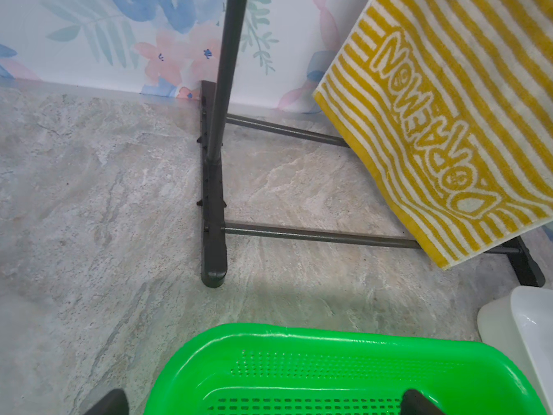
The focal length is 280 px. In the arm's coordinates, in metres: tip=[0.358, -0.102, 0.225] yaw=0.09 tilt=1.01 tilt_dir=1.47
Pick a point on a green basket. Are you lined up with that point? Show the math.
Green basket: pixel (274, 406)
Going straight down, the gripper lands at: (207, 407)
Gap right in the image: about 0.067 m
Gap up in the image: about 0.002 m
Image right, in the arm's axes = (cos(yaw), sin(yaw)) = (cos(0.09), sin(0.09)) = (0.996, 0.090)
Image up, in the arm's axes = (-sin(yaw), cos(yaw)) = (-0.090, 0.996)
Move = gap right * image right + gap up * image up = 0.067 * (0.996, 0.090) + 0.002 * (-0.090, 0.996) = (0.067, 0.008) m
Goal = tip + move = (0.358, -0.102) + (0.067, 0.008) = (0.425, -0.094) m
Length of the move = sqrt(0.067^2 + 0.008^2) = 0.067 m
Lined up (within 0.02 m)? 0.067 >= 0.02, so no
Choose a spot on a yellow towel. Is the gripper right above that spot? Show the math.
Yellow towel: pixel (494, 100)
Going straight down, the gripper lands at: (207, 407)
Gap right in the image: about 0.254 m
Gap up in the image: about 0.270 m
Image right, in the arm's axes = (cos(yaw), sin(yaw)) = (cos(0.09), sin(0.09)) = (0.996, 0.090)
Image up, in the arm's axes = (-sin(yaw), cos(yaw)) = (-0.090, 0.996)
Move = gap right * image right + gap up * image up = 0.254 * (0.996, 0.090) + 0.270 * (-0.090, 0.996) = (0.229, 0.292) m
Goal = tip + move = (0.358, -0.102) + (0.229, 0.292) = (0.587, 0.190) m
Length of the move = sqrt(0.229^2 + 0.292^2) = 0.371 m
Lined up (within 0.02 m)? 0.371 >= 0.02, so no
